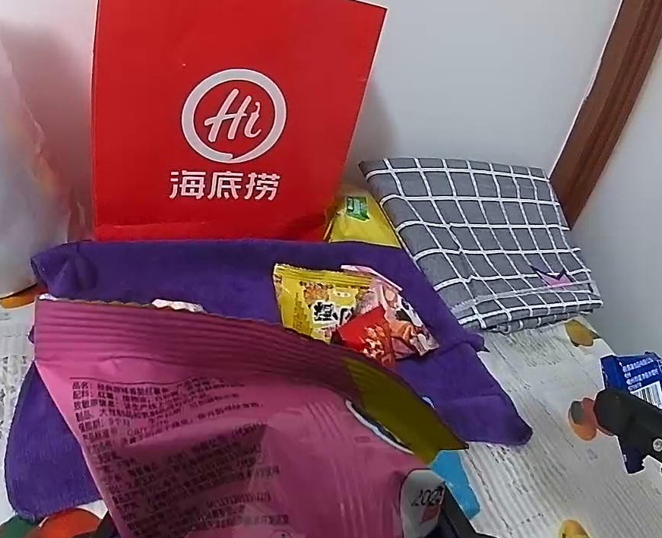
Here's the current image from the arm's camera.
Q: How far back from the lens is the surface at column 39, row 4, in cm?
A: Close to 31.7 centimeters.
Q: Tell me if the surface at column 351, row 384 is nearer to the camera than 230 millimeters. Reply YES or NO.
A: YES.
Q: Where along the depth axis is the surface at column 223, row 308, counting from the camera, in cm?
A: Estimated at 39.4 centimeters.
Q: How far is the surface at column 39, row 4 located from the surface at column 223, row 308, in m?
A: roughly 0.341 meters
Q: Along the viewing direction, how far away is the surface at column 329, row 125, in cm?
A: It's 40.1 centimeters away.
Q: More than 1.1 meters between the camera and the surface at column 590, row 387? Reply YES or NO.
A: NO.
